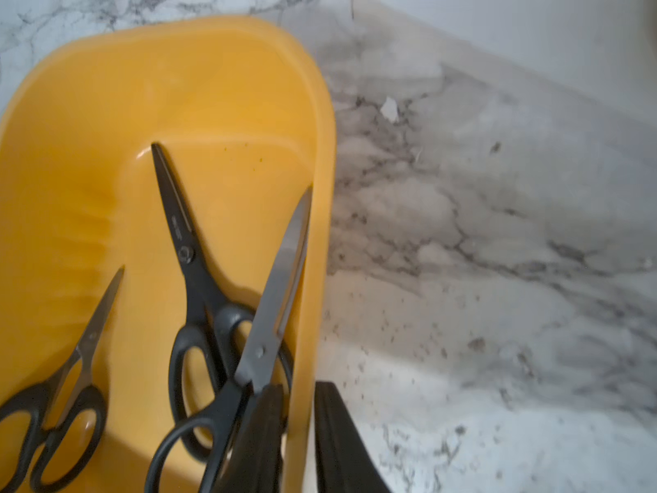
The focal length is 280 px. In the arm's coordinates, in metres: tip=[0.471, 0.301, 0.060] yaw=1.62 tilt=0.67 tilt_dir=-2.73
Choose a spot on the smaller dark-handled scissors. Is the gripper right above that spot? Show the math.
Smaller dark-handled scissors: pixel (35, 399)
Spot straight below the gripper: (292, 402)
Offset right in the image ≈ -0.134 m
Offset up in the image ≈ -0.015 m
Image right, in the arm's axes = (cos(yaw), sin(yaw)) = (cos(1.62), sin(1.62)) = (-0.049, 0.999)
Image up, in the arm's axes = (-sin(yaw), cos(yaw)) = (-0.999, -0.049)
Move = offset right * image right + offset up * image up = -0.134 * (-0.049, 0.999) + (-0.015) * (-0.999, -0.049) = (0.022, -0.133) m
New position = tip + move = (0.471, 0.301) + (0.022, -0.133) = (0.493, 0.168) m
Distance to move = sqrt(0.022^2 + (-0.133)^2) = 0.135 m
Lined up (within 0.02 m)? 0.135 >= 0.02, so no
